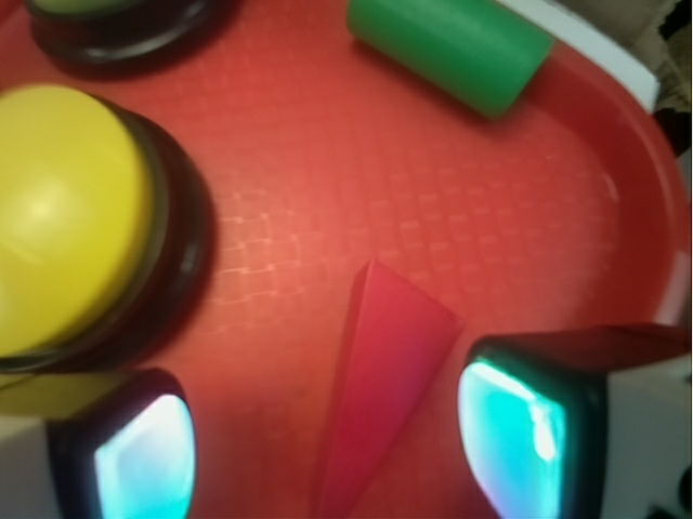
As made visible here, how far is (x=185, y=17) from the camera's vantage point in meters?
0.12

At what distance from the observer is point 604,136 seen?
0.386 feet

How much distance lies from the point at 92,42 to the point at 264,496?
159 millimetres

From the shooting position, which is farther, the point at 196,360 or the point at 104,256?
the point at 196,360

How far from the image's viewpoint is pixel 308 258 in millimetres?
114

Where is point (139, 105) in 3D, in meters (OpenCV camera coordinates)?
(-0.069, -0.058, 0.125)

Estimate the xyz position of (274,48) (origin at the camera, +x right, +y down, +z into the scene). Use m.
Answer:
(-0.021, -0.081, 0.131)

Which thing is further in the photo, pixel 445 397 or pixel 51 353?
pixel 445 397

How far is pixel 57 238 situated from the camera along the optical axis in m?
0.08

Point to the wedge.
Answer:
(374, 388)

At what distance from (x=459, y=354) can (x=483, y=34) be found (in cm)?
9.7

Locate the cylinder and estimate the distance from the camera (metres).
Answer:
[450, 44], 0.106 metres

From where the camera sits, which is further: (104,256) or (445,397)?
(445,397)

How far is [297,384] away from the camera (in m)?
0.11

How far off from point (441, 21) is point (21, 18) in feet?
0.57

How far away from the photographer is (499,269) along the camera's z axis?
114mm

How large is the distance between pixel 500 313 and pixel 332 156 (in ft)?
0.25

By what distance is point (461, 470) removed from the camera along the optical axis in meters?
0.10

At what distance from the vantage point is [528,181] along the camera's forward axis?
0.12 m
